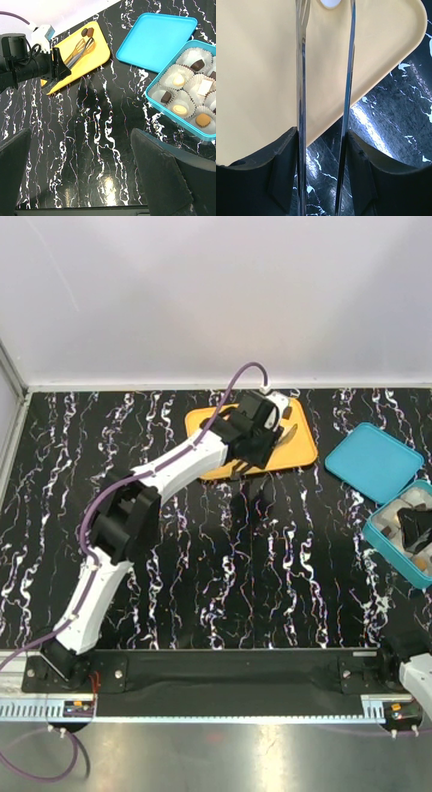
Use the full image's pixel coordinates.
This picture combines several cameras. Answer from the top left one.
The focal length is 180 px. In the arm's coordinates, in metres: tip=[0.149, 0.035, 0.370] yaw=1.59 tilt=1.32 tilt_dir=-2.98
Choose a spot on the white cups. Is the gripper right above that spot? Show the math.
White cups: pixel (198, 85)
Where the gripper would land: (155, 167)
Gap right in the image ≈ 0.134 m
Gap up in the image ≈ 0.181 m
Image right, in the arm's axes = (cos(yaw), sin(yaw)) = (cos(1.59), sin(1.59)) = (-0.019, 1.000)
Image up, in the arm's axes = (-sin(yaw), cos(yaw)) = (-1.000, -0.019)
Move = gap right × image right + gap up × image up = 0.134 × (-0.019, 1.000) + 0.181 × (-1.000, -0.019) = (-0.184, 0.131) m
Target = tip + move = (0.149, 0.035) + (-0.184, 0.131) = (-0.035, 0.166) m
Length of the move = √((-0.184)² + 0.131²) = 0.226 m
Lined up (within 0.02 m)? 0.226 ≥ 0.02, so no
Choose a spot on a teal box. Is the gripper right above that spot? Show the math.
Teal box: pixel (157, 105)
Where the gripper would land: (155, 167)
Gap right in the image ≈ 0.034 m
Gap up in the image ≈ 0.142 m
Image right, in the arm's axes = (cos(yaw), sin(yaw)) = (cos(1.59), sin(1.59)) = (-0.019, 1.000)
Image up, in the arm's axes = (-sin(yaw), cos(yaw)) = (-1.000, -0.019)
Move = gap right × image right + gap up × image up = 0.034 × (-0.019, 1.000) + 0.142 × (-1.000, -0.019) = (-0.143, 0.031) m
Target = tip + move = (0.149, 0.035) + (-0.143, 0.031) = (0.006, 0.066) m
Length of the move = √((-0.143)² + 0.031²) = 0.146 m
Lined up (within 0.02 m)? 0.146 ≥ 0.02, so no
